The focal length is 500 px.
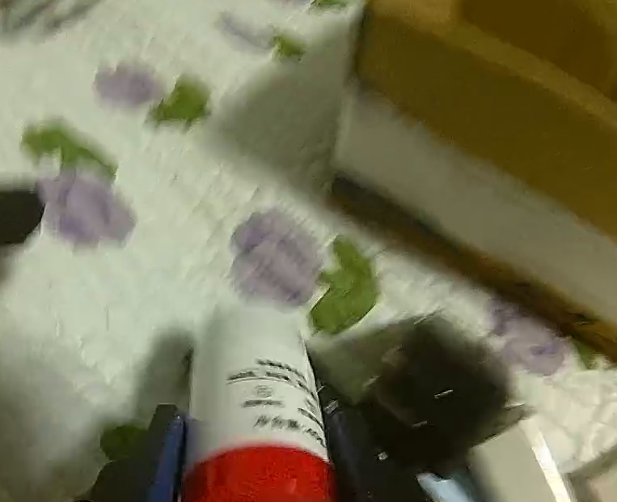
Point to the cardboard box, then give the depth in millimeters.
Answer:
(567,128), 152 millimeters

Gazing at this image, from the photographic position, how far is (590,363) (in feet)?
0.675

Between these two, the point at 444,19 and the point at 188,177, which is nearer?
the point at 188,177

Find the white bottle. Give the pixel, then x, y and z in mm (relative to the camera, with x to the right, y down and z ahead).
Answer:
[255,395], at (-12, 33, 110)

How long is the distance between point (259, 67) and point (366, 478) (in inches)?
10.27

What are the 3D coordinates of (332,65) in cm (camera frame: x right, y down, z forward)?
(1.8, -12.3, 31.6)

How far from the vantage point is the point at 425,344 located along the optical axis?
0.154m

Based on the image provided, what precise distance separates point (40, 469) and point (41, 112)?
16.6 cm

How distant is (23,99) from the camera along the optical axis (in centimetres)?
20.4

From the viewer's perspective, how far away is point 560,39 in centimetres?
28.1

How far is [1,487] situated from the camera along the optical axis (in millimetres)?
103

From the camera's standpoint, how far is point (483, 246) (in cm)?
20.9

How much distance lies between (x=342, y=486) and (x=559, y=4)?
12.32 inches

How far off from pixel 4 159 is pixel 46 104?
0.172ft

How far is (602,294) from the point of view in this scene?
0.189m

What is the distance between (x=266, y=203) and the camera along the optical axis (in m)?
0.235

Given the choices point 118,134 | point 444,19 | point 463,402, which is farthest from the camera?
point 444,19

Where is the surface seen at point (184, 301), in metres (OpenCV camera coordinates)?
(-0.050, 0.020, 0.196)

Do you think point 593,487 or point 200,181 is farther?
point 200,181
